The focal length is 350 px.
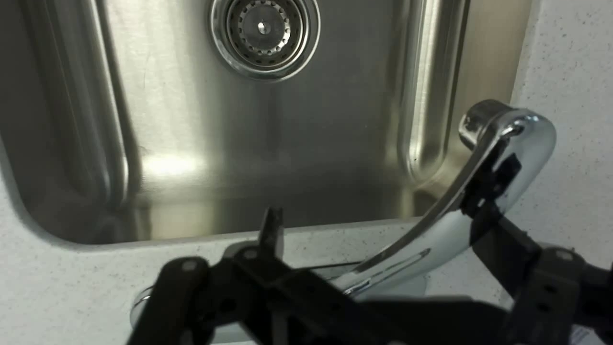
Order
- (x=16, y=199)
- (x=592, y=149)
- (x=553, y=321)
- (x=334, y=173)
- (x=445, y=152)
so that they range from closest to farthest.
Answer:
(x=553, y=321), (x=16, y=199), (x=592, y=149), (x=445, y=152), (x=334, y=173)

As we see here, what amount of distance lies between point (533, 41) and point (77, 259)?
38.5 centimetres

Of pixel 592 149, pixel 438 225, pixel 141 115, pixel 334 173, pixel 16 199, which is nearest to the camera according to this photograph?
pixel 438 225

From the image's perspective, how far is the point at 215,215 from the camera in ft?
1.171

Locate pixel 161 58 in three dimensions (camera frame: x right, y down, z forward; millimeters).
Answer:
(-155, -121, 371)

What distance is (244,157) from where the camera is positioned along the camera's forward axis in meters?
0.422

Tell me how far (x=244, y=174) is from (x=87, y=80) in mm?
186

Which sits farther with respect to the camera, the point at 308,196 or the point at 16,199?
the point at 308,196

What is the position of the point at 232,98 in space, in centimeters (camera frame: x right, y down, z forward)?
(-8.6, -8.5, 40.0)

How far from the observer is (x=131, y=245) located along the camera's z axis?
0.895 feet

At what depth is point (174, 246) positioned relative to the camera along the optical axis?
27.6 centimetres

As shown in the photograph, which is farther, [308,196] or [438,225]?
[308,196]

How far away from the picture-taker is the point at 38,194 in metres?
0.276

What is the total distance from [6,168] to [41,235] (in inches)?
2.05

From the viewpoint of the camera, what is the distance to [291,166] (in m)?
0.434

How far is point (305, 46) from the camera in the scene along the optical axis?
0.396 metres

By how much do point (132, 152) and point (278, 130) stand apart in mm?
165

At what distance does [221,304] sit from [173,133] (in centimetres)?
32.4

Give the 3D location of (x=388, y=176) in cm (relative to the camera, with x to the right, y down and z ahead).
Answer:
(10.1, 0.4, 44.0)

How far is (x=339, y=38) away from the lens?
396 mm

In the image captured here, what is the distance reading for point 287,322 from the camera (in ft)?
0.317

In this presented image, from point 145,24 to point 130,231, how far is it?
208 mm

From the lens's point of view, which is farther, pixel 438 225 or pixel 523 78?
pixel 523 78
